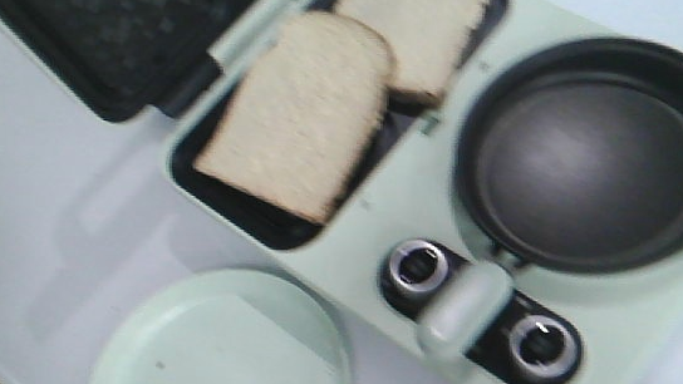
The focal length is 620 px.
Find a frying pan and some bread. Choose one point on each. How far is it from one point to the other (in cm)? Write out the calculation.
Frying pan: pixel (603, 151), depth ≈ 39.1 cm
Bread: pixel (299, 123), depth ≈ 40.9 cm
Offset in the image plane ≈ 19.4 cm
Depth offset = 40.9 - 39.1 = 1.8 cm
Straight-line distance = √(offset in the image plane² + depth offset²) = √(19.4² + 1.8²) = 19.5 cm
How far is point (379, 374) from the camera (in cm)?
42.4
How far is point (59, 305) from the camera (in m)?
0.485
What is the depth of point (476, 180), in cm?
38.7
